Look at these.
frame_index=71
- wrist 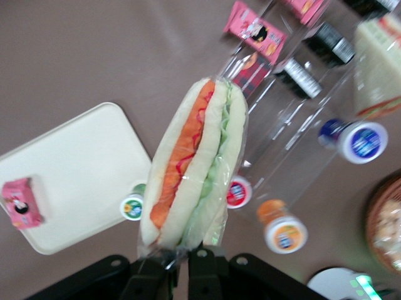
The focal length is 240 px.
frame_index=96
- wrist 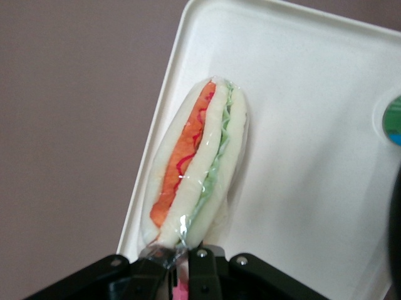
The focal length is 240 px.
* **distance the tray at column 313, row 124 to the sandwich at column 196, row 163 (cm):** 13.7
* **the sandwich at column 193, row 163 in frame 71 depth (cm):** 14.0
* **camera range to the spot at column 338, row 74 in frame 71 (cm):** 51.4
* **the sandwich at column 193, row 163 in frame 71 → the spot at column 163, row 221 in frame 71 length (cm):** 3.7
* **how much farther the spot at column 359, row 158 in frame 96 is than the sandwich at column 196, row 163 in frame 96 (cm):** 7.8
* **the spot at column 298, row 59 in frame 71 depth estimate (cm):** 50.4
